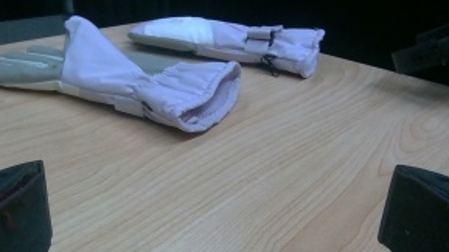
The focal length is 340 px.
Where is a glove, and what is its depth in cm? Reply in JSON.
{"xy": [280, 47], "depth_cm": 37.9}
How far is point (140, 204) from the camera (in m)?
0.198
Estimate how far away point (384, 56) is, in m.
0.509
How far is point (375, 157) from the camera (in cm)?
24.5
